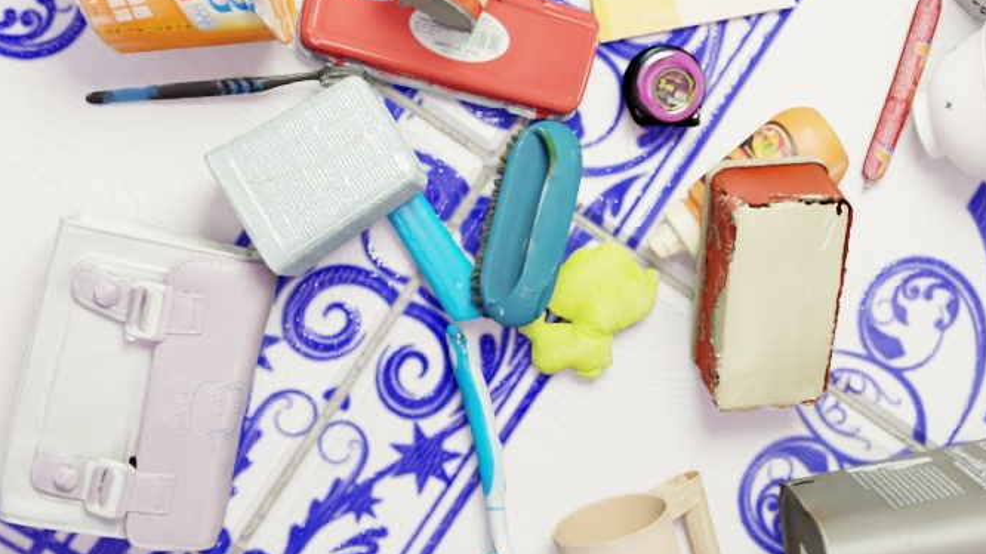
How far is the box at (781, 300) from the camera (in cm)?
91.4
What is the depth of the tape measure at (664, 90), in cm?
94.5
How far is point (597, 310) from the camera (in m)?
0.938
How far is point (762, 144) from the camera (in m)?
0.917
